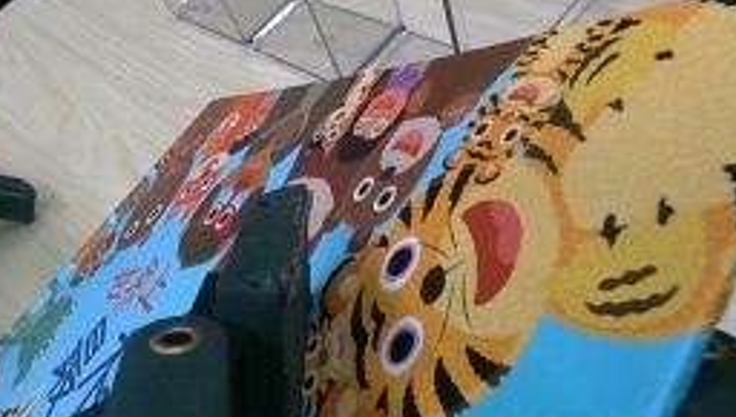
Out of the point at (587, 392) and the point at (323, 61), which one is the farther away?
point at (323, 61)
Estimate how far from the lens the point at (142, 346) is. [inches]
2.7
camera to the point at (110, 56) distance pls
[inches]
15.0
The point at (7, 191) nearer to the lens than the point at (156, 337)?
nope
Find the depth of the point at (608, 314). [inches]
2.6
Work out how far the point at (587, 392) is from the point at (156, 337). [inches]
1.8
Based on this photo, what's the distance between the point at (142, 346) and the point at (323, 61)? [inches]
10.4
